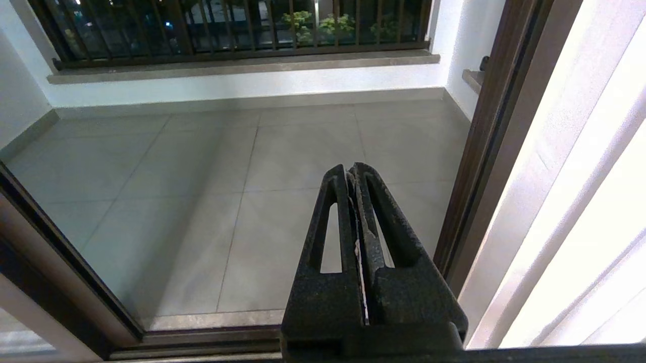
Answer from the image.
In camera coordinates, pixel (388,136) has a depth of 5.7 feet.
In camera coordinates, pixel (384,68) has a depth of 6.7 feet.
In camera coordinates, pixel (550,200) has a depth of 1.2 feet.
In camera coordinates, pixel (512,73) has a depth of 1.3 feet.
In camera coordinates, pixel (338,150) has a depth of 5.5 feet.
